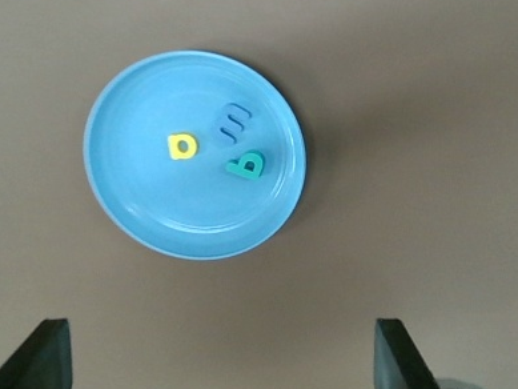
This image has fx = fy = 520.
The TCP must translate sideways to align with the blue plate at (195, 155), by 4.7 centimetres to the left.
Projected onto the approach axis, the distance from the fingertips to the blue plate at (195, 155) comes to 31.2 centimetres.
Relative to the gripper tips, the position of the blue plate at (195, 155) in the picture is higher.
